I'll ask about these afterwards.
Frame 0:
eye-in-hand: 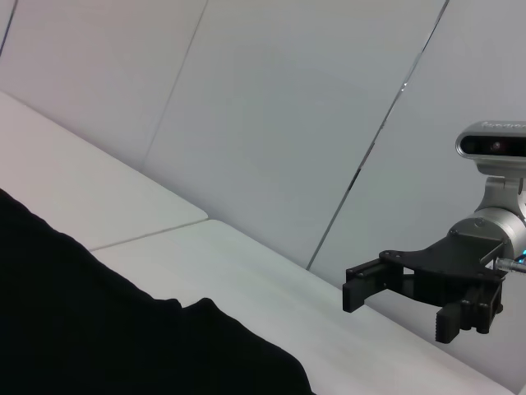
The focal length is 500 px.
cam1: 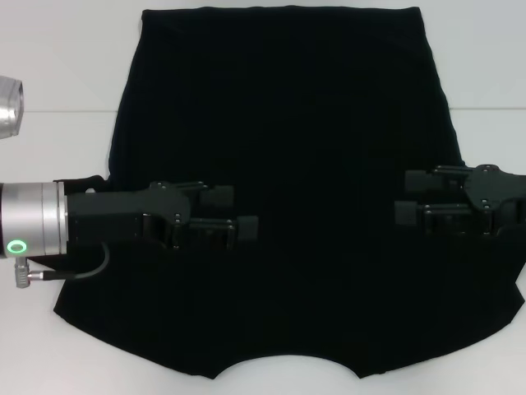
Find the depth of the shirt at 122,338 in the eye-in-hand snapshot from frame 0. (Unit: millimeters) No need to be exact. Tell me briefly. It's about 462 millimeters away.
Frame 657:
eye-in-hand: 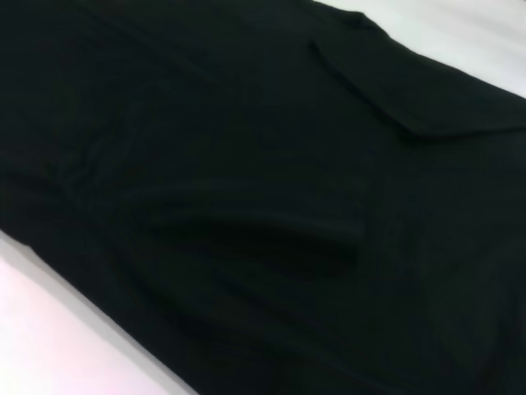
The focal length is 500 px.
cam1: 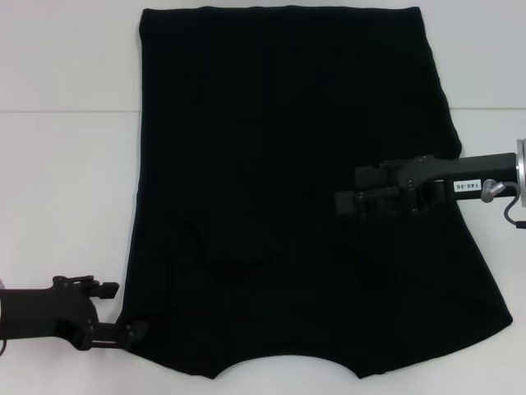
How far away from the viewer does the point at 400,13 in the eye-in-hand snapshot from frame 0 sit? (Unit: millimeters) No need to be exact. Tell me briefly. Approximately 781 millimeters.
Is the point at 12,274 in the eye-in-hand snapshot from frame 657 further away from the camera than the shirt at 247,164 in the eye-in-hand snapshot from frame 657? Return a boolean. False
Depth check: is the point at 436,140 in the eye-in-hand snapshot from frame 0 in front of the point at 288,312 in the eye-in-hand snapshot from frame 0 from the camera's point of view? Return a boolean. False
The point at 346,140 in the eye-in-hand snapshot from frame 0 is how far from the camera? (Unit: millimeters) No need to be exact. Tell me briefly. Roughly 830 millimeters.
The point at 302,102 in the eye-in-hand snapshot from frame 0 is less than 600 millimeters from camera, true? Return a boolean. False
